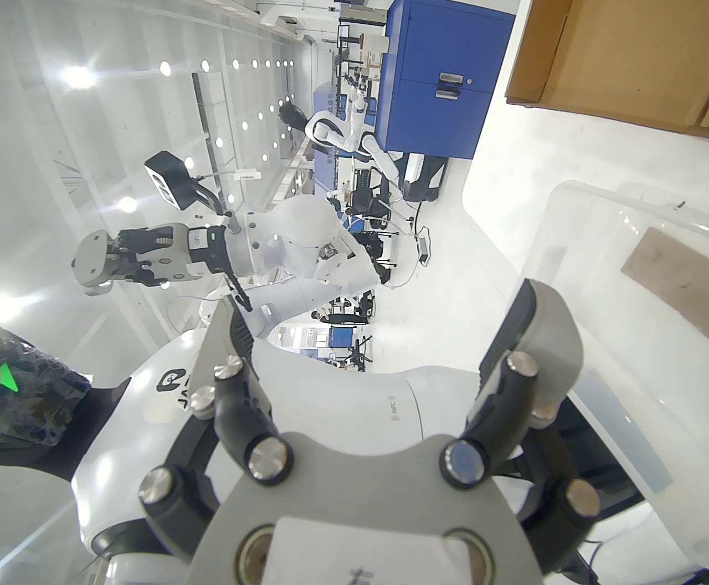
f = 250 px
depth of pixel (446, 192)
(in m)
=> 2.37 m
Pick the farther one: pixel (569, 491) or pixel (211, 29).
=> Pixel (211, 29)
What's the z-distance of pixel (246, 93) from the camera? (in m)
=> 4.84 m
